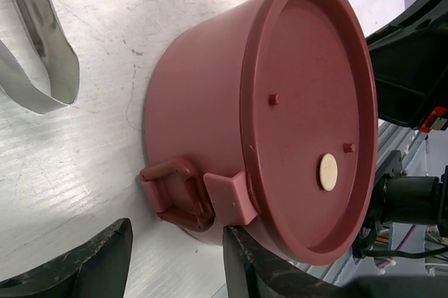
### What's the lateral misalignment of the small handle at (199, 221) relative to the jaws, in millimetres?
11 millimetres right.

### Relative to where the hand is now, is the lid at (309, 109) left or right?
Right.

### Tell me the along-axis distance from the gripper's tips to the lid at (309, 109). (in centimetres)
5.9 centimetres.

